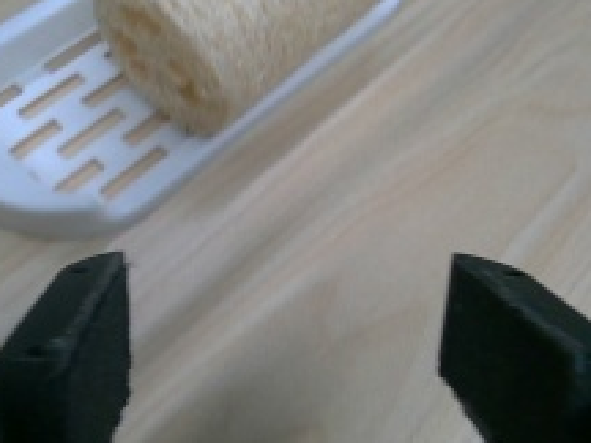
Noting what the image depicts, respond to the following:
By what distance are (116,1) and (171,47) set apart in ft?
0.058

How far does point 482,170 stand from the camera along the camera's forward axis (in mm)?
183

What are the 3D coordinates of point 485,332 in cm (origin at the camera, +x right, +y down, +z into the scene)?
(2.8, 1.7, 9.1)

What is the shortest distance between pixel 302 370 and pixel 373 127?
7.9 cm

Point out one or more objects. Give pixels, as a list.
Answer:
- rack (67, 190)

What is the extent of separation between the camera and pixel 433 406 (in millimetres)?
146

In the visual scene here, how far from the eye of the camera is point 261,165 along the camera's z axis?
0.563ft

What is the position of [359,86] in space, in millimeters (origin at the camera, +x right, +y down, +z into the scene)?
(19, -42, 191)

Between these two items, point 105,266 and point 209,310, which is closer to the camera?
point 105,266

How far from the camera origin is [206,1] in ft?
0.467

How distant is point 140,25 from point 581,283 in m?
0.136

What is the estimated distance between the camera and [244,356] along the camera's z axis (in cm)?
14.4

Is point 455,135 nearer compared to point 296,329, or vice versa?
point 296,329

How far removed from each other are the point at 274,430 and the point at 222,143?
0.080m

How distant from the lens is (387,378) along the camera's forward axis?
148mm

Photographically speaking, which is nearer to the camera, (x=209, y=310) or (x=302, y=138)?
(x=209, y=310)

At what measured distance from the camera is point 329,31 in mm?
168

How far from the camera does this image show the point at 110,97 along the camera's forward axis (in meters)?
0.173
